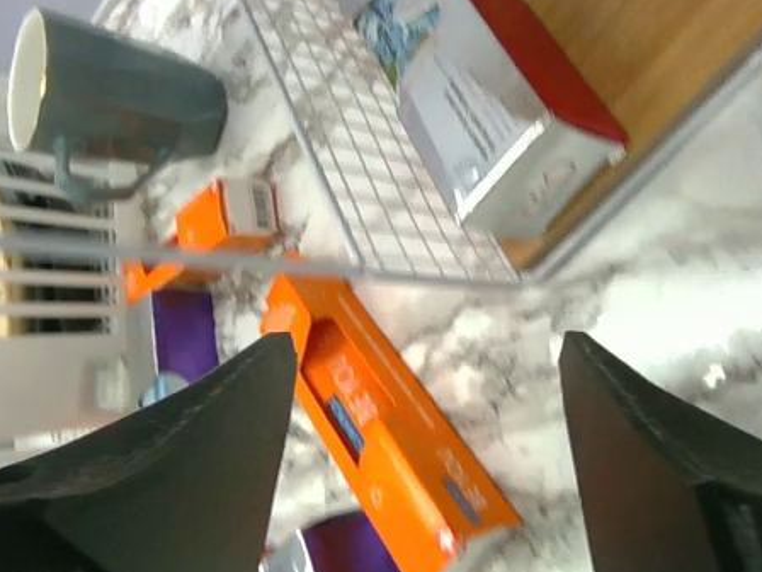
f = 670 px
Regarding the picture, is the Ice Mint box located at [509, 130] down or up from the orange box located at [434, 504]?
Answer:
Up
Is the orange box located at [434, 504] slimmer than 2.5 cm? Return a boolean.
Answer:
False
